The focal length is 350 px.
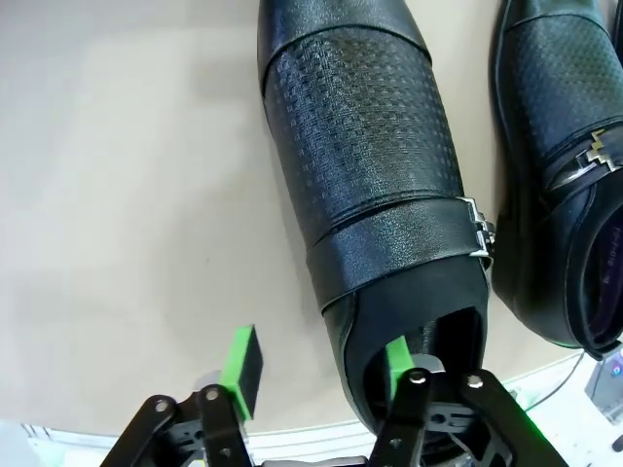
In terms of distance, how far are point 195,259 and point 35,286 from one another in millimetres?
115

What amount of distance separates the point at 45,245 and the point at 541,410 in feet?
2.383

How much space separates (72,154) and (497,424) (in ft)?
0.721

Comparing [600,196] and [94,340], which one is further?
[94,340]

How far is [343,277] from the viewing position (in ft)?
0.395

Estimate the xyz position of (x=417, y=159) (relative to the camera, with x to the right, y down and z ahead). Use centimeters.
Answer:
(3.8, -2.9, 12.3)

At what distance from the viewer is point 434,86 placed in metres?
0.141

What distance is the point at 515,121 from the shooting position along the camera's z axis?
6.89 inches

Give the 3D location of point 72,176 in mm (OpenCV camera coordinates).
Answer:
(-132, -34, 160)

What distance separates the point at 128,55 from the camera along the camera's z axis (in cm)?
14.6

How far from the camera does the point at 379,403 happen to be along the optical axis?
0.132m

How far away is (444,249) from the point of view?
11.4cm

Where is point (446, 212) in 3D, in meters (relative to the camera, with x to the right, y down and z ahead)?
(0.047, -0.009, 0.118)

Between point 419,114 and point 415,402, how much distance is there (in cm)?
10.3

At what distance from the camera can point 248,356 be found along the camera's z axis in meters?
0.125

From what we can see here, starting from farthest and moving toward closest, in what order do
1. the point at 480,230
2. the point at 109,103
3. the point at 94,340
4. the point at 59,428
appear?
the point at 59,428 → the point at 94,340 → the point at 109,103 → the point at 480,230

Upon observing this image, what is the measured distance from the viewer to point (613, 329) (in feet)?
0.509

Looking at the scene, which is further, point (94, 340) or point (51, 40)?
point (94, 340)

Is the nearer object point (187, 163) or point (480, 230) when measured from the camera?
point (480, 230)

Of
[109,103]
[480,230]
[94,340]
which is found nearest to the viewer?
[480,230]

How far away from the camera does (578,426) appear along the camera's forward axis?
418 millimetres

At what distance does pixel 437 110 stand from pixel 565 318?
13.6 cm

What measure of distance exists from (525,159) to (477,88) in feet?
0.168
